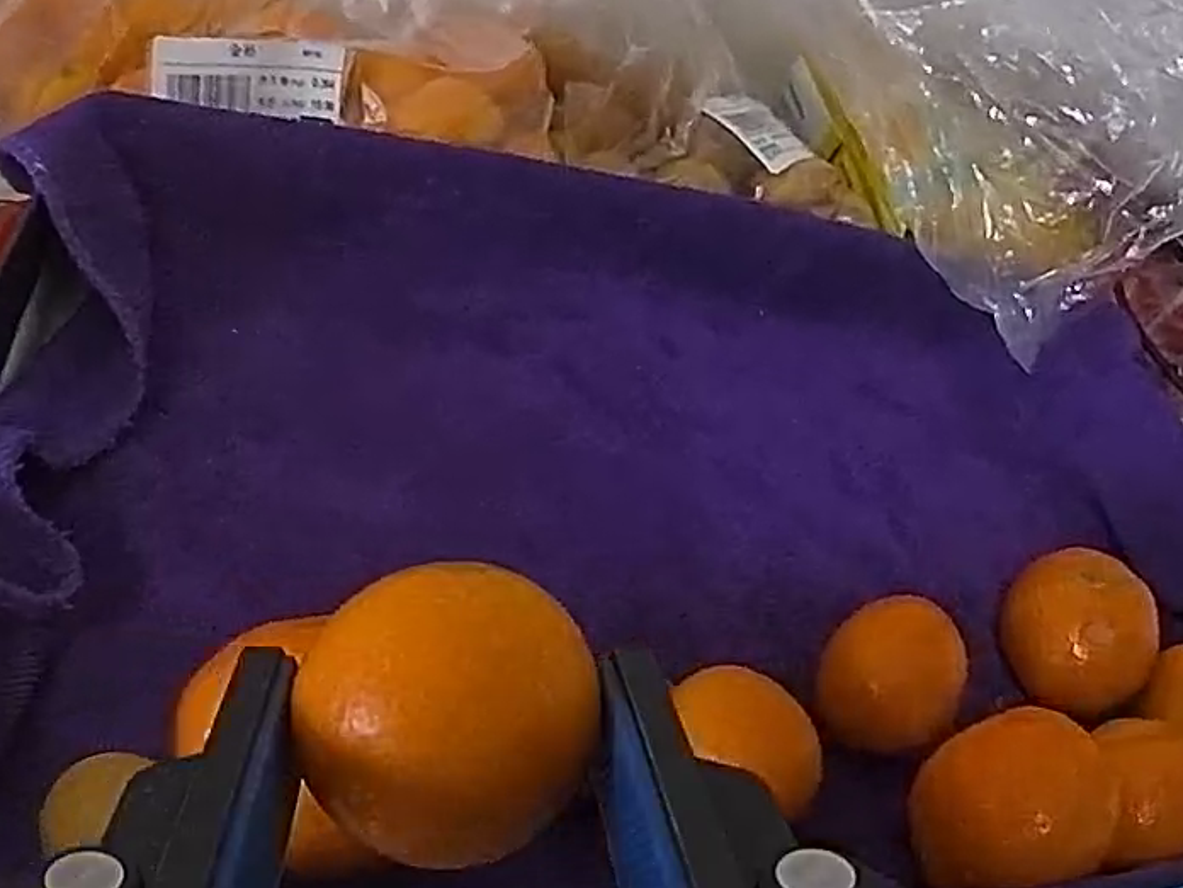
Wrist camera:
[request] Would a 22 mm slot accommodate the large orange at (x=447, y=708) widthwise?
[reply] No
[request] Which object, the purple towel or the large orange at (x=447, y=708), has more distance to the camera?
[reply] The purple towel
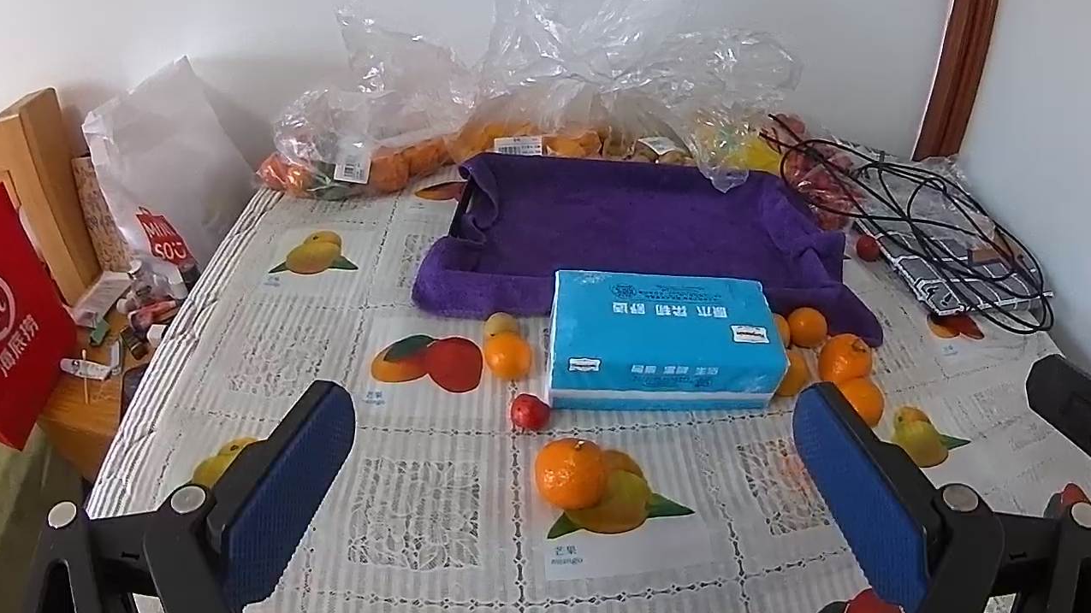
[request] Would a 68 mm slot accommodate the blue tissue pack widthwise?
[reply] No
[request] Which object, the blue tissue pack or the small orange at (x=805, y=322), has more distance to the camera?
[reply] The small orange
